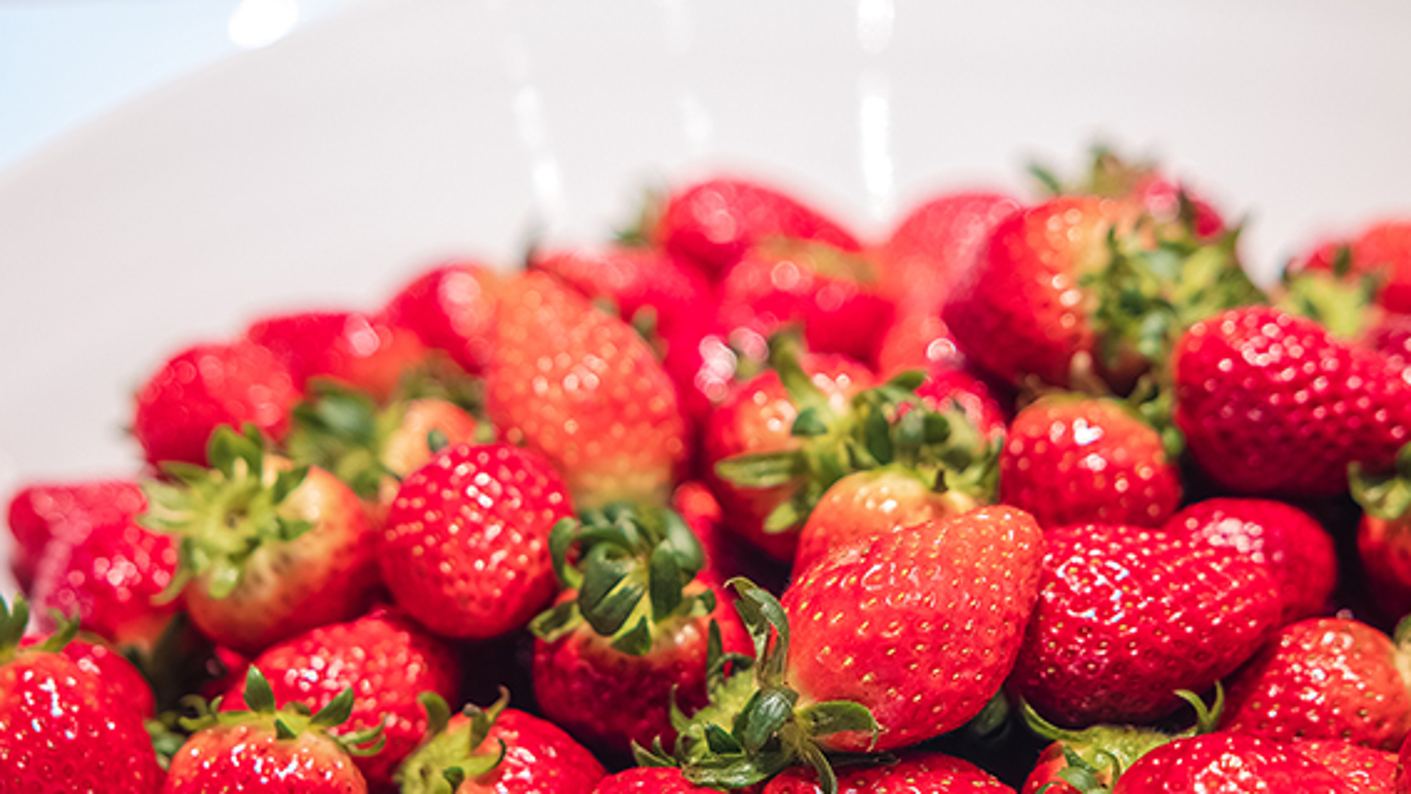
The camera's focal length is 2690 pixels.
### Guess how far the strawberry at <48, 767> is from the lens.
0.314 metres

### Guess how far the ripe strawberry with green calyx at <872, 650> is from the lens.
0.296 metres

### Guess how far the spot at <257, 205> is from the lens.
0.468 metres

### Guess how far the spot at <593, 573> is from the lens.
0.314 metres

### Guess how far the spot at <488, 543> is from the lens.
0.322 metres

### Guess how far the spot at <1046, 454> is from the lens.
0.329 metres

